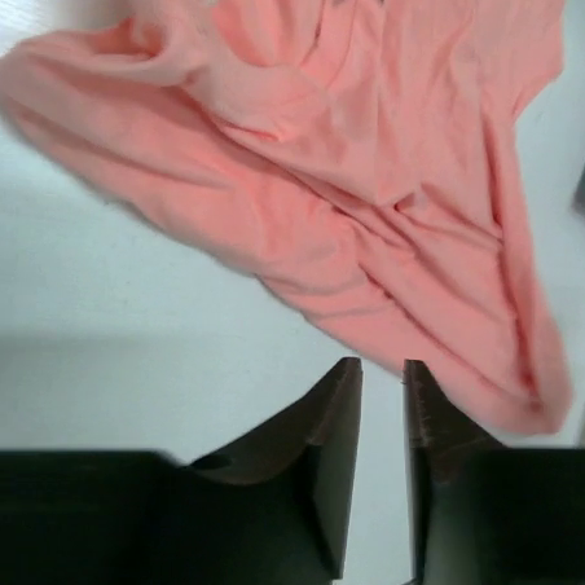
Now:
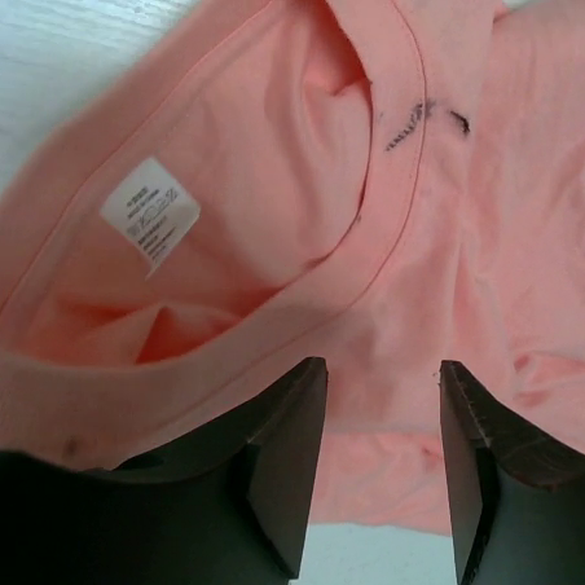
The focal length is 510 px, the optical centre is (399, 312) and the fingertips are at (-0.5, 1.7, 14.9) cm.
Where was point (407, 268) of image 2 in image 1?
[347, 89]
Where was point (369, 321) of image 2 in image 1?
[327, 104]
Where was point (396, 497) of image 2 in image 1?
[335, 285]
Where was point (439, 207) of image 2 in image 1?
[365, 53]
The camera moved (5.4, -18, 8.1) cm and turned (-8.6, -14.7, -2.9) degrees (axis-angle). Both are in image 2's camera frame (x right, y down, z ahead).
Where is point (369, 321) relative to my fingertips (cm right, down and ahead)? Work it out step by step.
In image 1: (327, 104)
Lens distortion: small
Without the rotation = (327, 104) rotated by (8.6, 14.7, 2.9) degrees = (472, 8)
Shift in y = 8 - 321 = -313 px
Pixels from centre = 8 - 312 = -304 px
Depth = (focal length * move down - pixels from centre * move ahead) / shift = (510 * (-18) - (-304) * 8.1) / (-313) = (-9180 - (-2462.4)) / (-313) = -6717.6 / (-313) = 21.5 cm
Right of the camera = (x - centre x) * depth / focal length = (369 - 399) * 21.5 / 510 = -1.3 cm
Down from the camera = (y - centre y) * depth / focal length = (321 - 312) * 21.5 / 510 = 0.4 cm
From the fingertips = (right, down, depth) - fingertips = (-1.3, 0.4, 21.5) - (-0.5, 1.7, 14.9) = (-0.8, -1.3, 6.6) cm
Between the fingers? no
